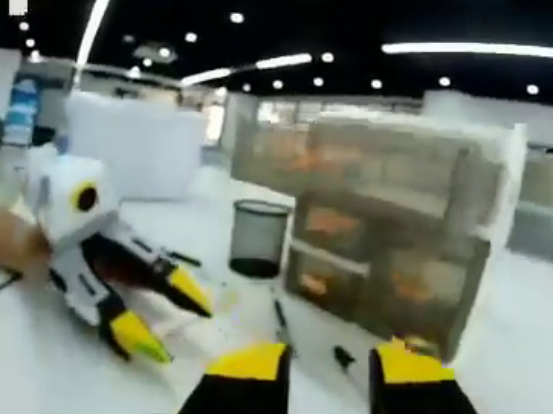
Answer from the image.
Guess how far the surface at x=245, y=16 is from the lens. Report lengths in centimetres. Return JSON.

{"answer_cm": 367.9}

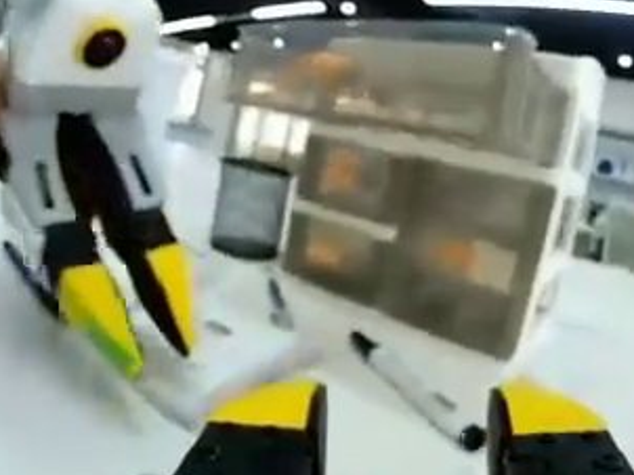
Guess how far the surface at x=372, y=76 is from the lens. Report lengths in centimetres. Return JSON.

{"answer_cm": 23.0}

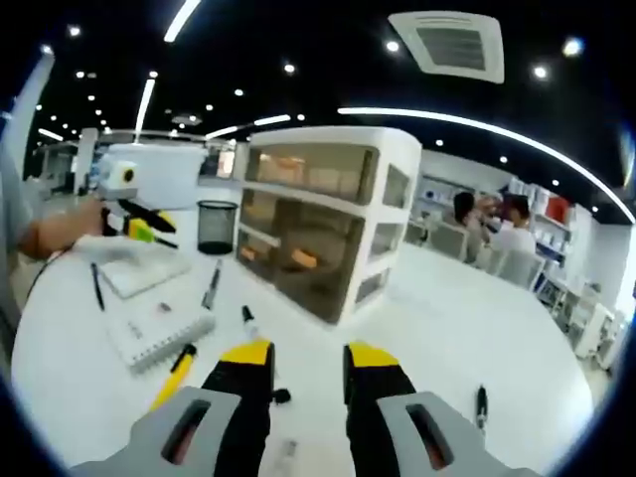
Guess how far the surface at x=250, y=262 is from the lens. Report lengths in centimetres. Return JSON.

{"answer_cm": 33.1}

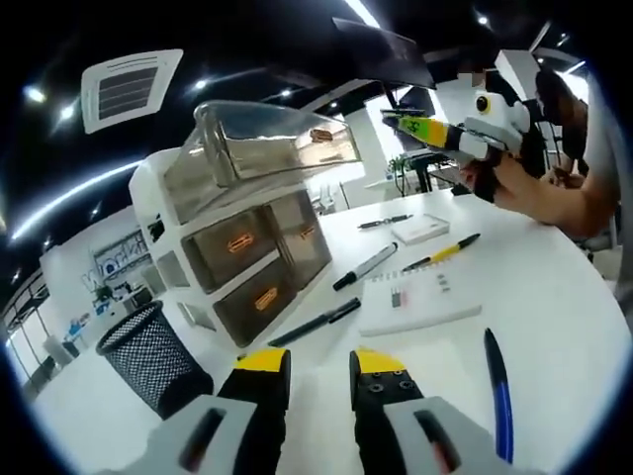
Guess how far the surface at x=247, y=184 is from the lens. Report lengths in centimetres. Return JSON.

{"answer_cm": 11.6}

